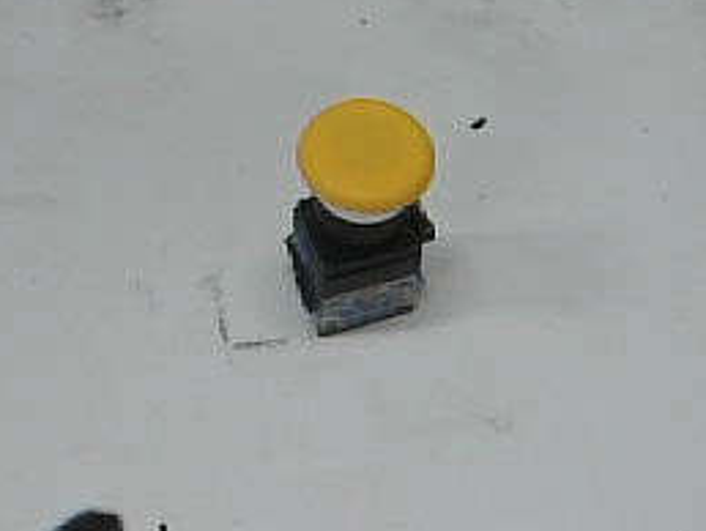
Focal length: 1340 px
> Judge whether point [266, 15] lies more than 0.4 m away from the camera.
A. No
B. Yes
B. Yes
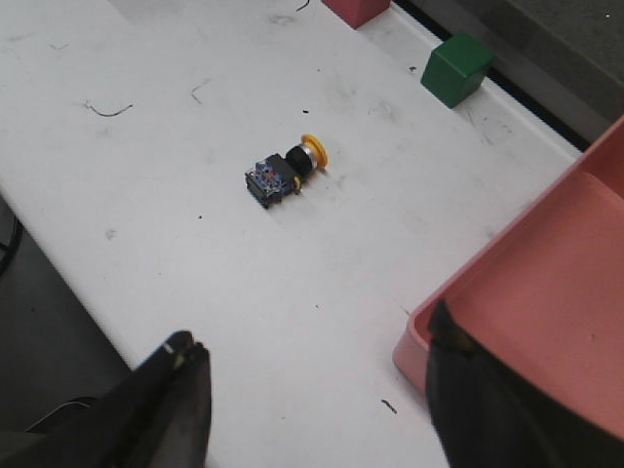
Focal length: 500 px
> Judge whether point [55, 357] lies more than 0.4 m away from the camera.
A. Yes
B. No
A. Yes
